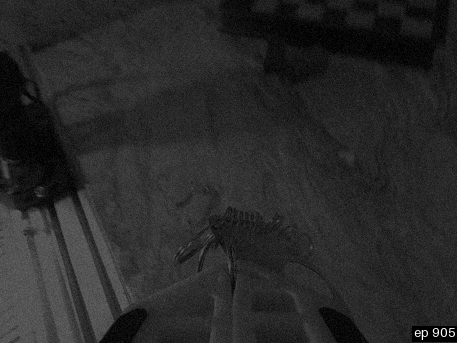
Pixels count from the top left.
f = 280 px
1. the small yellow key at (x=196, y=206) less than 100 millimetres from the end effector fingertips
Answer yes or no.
no
